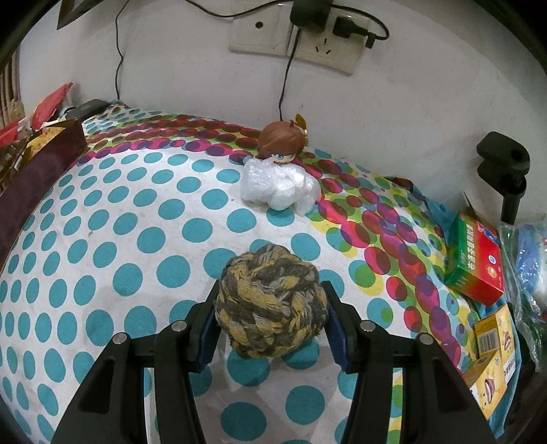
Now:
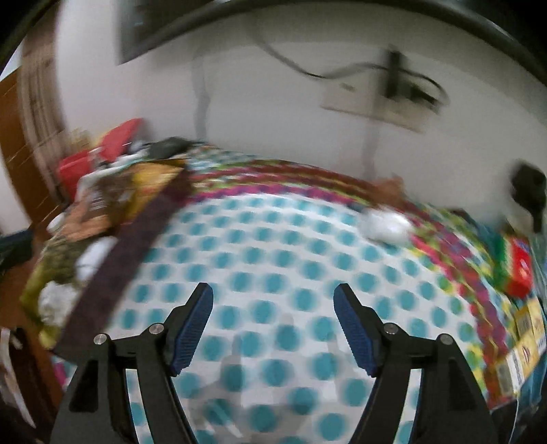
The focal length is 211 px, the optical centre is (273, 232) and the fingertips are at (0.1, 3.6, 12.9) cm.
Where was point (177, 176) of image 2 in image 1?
[57, 137]
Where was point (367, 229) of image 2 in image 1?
[242, 185]
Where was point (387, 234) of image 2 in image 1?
[271, 194]
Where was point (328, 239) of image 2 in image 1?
[189, 200]
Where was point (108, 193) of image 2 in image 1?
[4, 162]
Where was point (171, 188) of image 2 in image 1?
[55, 151]
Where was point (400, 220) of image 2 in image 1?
[295, 176]
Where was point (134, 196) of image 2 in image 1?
[21, 163]
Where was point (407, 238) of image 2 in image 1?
[311, 205]
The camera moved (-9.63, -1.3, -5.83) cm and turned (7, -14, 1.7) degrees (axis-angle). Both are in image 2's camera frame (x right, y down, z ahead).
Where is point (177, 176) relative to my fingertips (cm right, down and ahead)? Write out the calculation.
Match in image 1: (57, 137)
Lens distortion: too large to triangulate
Depth: about 28.2 cm
Right of the camera: about -14.2 cm
Down from the camera: about -8.3 cm
Offset = (right, down, depth) - fingertips = (-14.2, -8.3, 28.2) - (0.1, 3.6, 12.9) = (-14.3, -11.9, 15.3) cm
Would closing now pinch that exact spot? no
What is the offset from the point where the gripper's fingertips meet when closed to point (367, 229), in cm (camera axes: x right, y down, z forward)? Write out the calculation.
Match in image 1: (242, 185)
Lens distortion: too large to triangulate
Depth: about 23.9 cm
Right of the camera: about 11.5 cm
Down from the camera: about -0.4 cm
Offset = (right, down, depth) - fingertips = (11.5, -0.4, 23.9) - (0.1, 3.6, 12.9) = (11.4, -4.0, 11.0) cm
Would closing now pinch that exact spot? no
